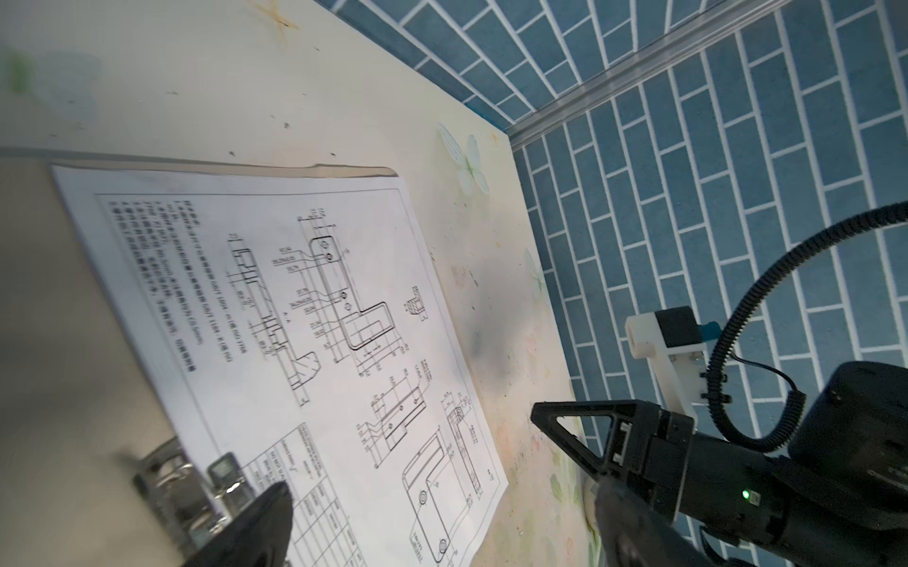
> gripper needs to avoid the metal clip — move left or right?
right
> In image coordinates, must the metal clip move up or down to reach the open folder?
up
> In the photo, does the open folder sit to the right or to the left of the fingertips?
left
